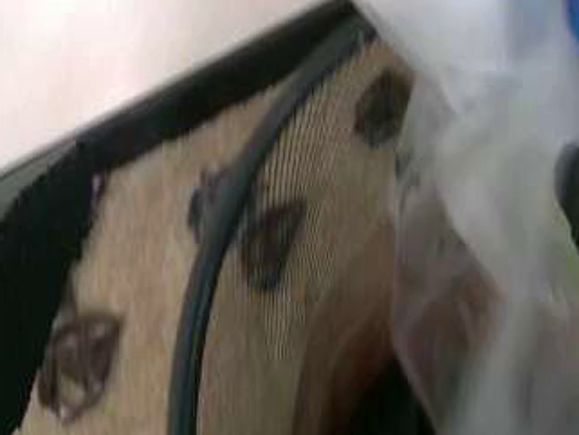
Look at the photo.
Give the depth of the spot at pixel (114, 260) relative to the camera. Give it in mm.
500 millimeters or so.
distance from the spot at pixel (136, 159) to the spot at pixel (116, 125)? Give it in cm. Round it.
It comes to 4 centimeters.
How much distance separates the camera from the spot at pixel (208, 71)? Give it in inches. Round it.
Close to 20 inches.
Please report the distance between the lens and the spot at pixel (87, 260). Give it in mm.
It's roughly 503 millimeters from the lens.
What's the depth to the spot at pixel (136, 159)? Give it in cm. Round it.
Estimated at 53 centimeters.
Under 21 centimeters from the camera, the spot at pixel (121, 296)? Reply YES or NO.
NO.
